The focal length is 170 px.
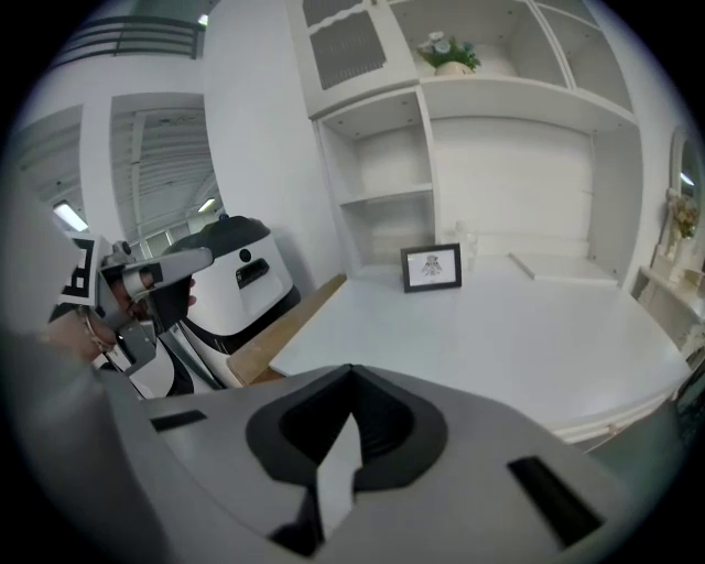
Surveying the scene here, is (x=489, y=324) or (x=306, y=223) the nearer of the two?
(x=489, y=324)

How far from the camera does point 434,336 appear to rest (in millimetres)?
275

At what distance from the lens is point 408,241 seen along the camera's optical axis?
0.646m

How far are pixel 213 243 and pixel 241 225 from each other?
0.475ft

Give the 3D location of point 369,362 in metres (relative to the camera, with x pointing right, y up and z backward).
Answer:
(0.023, -0.131, -0.255)

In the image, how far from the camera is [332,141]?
39.1 centimetres

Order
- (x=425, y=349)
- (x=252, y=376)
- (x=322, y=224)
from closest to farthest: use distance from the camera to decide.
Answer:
(x=425, y=349) → (x=252, y=376) → (x=322, y=224)

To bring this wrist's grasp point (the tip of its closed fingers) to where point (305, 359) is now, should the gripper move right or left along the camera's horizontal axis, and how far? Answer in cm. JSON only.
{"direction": "left", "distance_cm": 8.5}

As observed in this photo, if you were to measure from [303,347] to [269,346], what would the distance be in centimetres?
20.5

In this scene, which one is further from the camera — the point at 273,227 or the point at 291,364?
the point at 273,227

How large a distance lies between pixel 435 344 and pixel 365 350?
12.3cm

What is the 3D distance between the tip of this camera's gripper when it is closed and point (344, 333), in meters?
0.230

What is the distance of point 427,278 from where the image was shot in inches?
15.61

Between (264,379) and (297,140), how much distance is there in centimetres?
94.2

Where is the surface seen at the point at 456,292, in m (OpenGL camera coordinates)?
(0.252, -0.024, -0.375)

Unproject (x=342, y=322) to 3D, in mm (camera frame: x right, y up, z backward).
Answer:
(-30, -88, -364)

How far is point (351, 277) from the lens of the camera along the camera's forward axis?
55.4 cm

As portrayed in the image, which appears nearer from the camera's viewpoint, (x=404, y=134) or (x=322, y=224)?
(x=404, y=134)

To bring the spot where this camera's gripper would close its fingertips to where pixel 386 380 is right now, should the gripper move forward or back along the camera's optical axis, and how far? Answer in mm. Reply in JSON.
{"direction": "back", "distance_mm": 23}

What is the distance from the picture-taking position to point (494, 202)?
0.449 m

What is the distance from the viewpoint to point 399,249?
0.675m

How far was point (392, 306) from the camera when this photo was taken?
1.243 feet

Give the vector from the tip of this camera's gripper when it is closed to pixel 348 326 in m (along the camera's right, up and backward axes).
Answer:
(-0.007, -0.040, -0.239)

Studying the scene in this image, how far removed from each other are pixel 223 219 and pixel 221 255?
0.142 metres

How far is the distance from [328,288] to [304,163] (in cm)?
59.1

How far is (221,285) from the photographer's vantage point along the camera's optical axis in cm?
49.1

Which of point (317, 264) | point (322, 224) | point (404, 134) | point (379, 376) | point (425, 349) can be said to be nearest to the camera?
point (379, 376)
